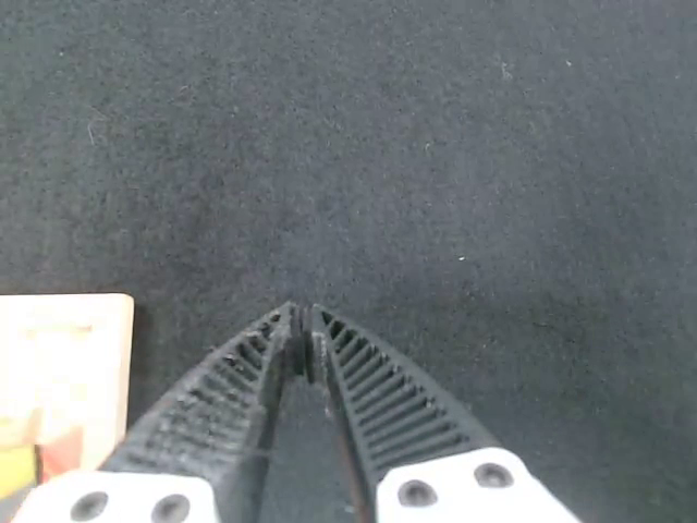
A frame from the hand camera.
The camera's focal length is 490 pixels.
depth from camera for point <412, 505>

0.075 m

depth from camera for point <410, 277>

0.178 m

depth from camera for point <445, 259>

0.180 m

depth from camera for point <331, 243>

0.180 m

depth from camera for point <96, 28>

0.202 m

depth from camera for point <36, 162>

0.186 m

